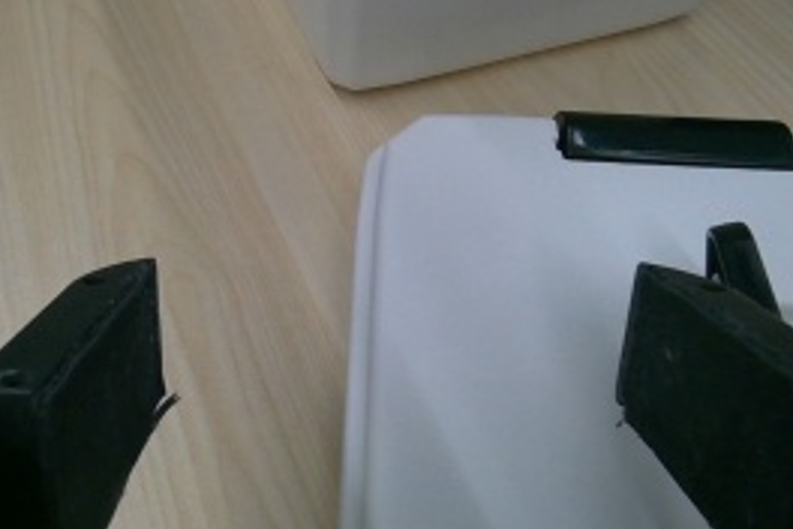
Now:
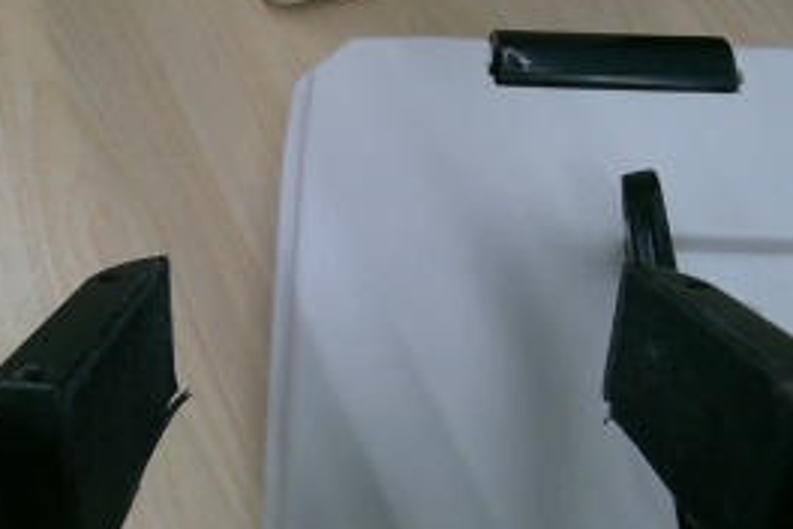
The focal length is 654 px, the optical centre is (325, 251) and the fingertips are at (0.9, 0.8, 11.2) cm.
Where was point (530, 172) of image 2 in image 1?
[601, 238]
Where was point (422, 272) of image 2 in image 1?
[496, 326]
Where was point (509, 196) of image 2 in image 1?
[581, 260]
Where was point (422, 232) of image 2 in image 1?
[495, 290]
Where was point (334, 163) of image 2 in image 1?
[410, 225]
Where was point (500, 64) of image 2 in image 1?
[566, 141]
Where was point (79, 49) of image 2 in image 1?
[160, 126]
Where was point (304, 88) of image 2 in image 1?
[379, 157]
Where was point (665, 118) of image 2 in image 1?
[733, 192]
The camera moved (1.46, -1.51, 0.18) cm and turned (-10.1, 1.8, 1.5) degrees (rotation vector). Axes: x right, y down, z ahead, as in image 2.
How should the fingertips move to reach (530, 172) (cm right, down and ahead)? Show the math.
Same point in image 1: (601, 238)
Lens distortion: small
Without the rotation = (601, 238) rotated by (10.1, -1.8, -1.5) degrees = (580, 115)
Parallax in y = 115 - 172 = -57 px
Pixels from centre = 115 - 251 = -136 px
Depth = (focal length * move down - pixels from centre * move ahead) / parallax = (654 * (-1.51) - (-136) * 0.18) / (-57) = (-987.54 - (-24.48)) / (-57) = -963.06 / (-57) = 16.9 cm
Right of the camera = (x - centre x) * depth / focal length = (530 - 325) * 16.9 / 654 = 5.3 cm
Down from the camera = (y - centre y) * depth / focal length = (172 - 251) * 16.9 / 654 = -2.0 cm
Offset = (right, down, depth) - fingertips = (5.3, -2.0, 16.9) - (0.9, 0.8, 11.2) = (4.4, -2.8, 5.7) cm
Between the fingers? no
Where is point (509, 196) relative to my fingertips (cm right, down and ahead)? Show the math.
Same point in image 1: (581, 260)
Lens distortion: small
Without the rotation = (581, 260) rotated by (10.1, -1.8, -1.5) degrees = (560, 138)
Parallax in y = 138 - 196 = -58 px
Pixels from centre = 138 - 251 = -113 px
Depth = (focal length * move down - pixels from centre * move ahead) / parallax = (654 * (-1.51) - (-113) * 0.18) / (-58) = (-987.54 - (-20.34)) / (-58) = -967.2 / (-58) = 16.7 cm
Right of the camera = (x - centre x) * depth / focal length = (509 - 325) * 16.7 / 654 = 4.7 cm
Down from the camera = (y - centre y) * depth / focal length = (196 - 251) * 16.7 / 654 = -1.4 cm
Offset = (right, down, depth) - fingertips = (4.7, -1.4, 16.7) - (0.9, 0.8, 11.2) = (3.8, -2.2, 5.5) cm
Between the fingers? no
